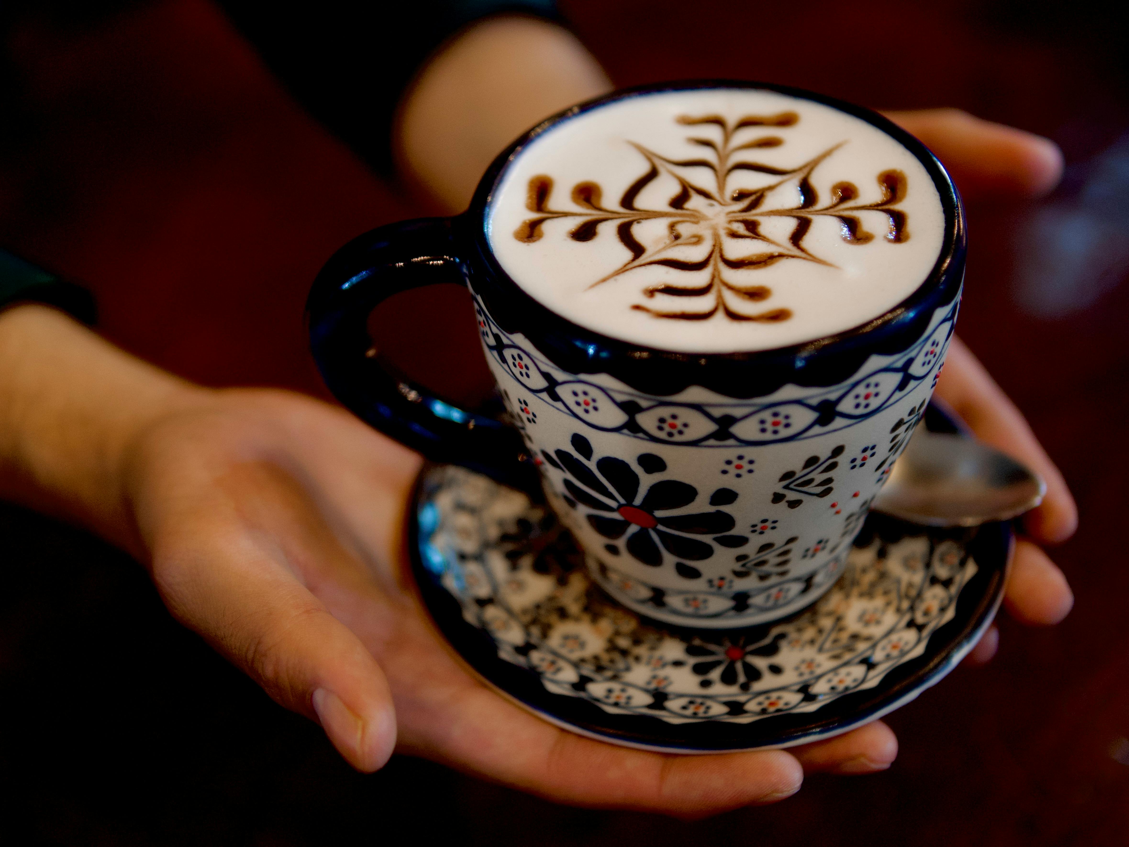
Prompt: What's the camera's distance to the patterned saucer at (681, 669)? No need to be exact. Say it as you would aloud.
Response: Twenty-four centimetres.

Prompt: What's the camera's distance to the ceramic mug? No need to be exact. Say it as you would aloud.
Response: Twenty centimetres.

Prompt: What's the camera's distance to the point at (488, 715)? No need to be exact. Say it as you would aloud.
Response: Twenty-five centimetres.

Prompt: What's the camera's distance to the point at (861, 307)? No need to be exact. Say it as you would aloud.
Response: Nineteen centimetres.

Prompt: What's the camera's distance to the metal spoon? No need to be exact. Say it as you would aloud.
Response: Twenty-seven centimetres.

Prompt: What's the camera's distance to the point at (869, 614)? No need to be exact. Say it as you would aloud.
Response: Twenty-five centimetres.

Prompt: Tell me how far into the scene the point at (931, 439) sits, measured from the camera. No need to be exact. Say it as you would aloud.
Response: Twenty-eight centimetres.

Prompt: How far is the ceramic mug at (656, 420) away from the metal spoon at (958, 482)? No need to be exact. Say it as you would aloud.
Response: Eleven centimetres.

